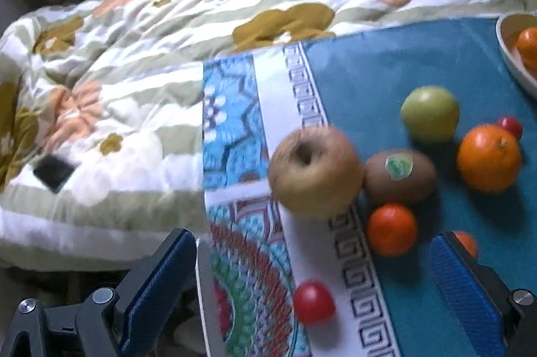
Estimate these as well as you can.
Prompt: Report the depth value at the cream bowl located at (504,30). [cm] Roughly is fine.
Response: around 34 cm

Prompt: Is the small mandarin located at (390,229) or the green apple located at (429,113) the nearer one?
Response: the small mandarin

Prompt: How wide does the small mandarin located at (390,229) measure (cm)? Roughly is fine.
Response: around 4 cm

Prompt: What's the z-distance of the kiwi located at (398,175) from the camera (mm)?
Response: around 226 mm

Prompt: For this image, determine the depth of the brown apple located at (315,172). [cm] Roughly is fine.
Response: around 21 cm

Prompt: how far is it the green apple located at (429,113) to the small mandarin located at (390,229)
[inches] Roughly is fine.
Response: around 4 in

